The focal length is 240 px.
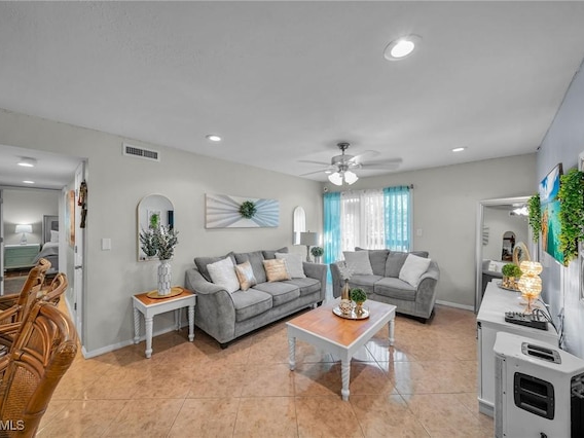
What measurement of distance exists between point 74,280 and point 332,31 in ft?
12.8

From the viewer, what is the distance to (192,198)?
342 cm

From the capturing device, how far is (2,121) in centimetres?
204

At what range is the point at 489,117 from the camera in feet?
7.93

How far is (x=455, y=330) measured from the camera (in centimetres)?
331

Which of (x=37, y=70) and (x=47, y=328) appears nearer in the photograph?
(x=47, y=328)

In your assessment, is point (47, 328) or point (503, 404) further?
point (503, 404)

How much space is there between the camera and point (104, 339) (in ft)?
8.57

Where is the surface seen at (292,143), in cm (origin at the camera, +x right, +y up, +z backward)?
(-1, 96, -309)

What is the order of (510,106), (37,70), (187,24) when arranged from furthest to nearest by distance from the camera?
(510,106)
(37,70)
(187,24)

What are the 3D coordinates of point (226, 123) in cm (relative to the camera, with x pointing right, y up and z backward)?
(-67, 97, -245)

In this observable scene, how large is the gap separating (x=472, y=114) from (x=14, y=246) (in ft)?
33.7

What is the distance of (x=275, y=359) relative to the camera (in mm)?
2555

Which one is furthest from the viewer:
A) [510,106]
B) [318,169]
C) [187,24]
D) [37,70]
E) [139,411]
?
[318,169]

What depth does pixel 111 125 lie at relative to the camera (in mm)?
2456

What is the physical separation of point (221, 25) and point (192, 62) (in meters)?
0.38

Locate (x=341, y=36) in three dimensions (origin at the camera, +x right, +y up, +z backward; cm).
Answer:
(26, 99, -133)

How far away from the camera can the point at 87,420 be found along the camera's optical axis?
1.73 meters

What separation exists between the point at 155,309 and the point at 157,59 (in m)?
2.36

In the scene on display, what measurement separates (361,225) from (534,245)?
2.57 metres

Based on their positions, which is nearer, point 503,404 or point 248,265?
point 503,404

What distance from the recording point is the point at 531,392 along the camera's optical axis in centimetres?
121

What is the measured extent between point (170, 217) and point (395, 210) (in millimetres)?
3999
